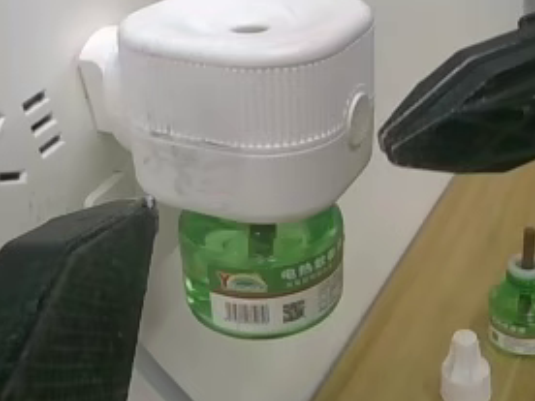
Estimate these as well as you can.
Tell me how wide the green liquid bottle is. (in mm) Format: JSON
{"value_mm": 38}
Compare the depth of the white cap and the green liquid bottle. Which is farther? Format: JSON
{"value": "white cap"}
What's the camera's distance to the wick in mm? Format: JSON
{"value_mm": 412}
